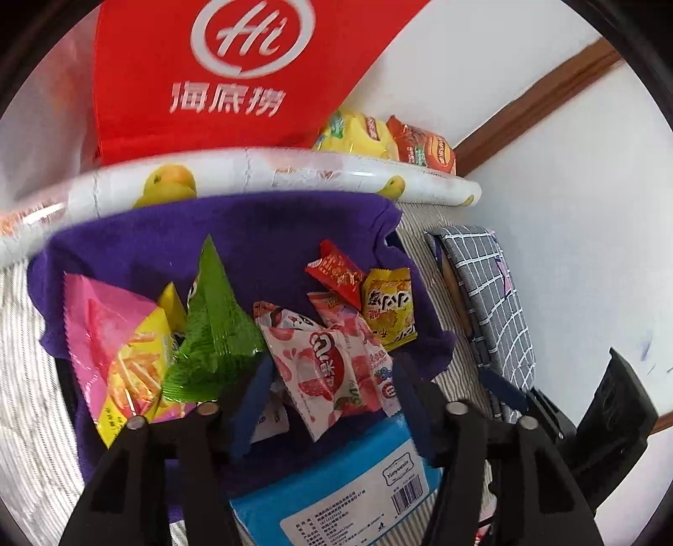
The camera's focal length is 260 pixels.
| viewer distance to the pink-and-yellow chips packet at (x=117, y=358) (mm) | 89 |
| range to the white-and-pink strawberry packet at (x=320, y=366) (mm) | 141 |
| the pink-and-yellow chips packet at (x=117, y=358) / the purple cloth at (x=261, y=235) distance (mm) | 161 |
